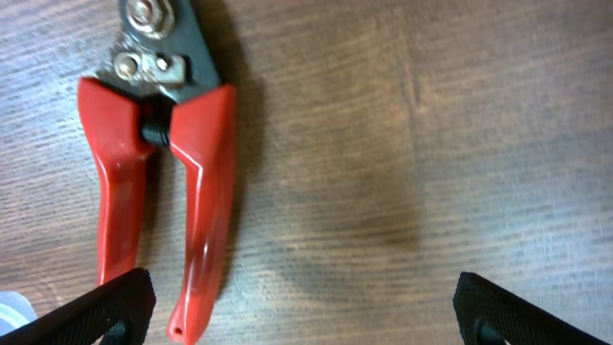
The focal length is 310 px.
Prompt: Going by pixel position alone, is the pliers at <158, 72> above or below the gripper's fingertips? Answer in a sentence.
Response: In the camera image, the pliers at <158, 72> is above the gripper's fingertips.

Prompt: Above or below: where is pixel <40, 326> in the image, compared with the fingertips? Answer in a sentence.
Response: Pixel <40, 326> appears below the fingertips in the image.

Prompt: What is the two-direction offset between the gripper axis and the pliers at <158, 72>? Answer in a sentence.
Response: Aligning the claw with the pliers at <158, 72> in gripper coordinates takes 4.4 cm left and 5.9 cm up.

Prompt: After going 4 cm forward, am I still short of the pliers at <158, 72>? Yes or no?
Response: No.

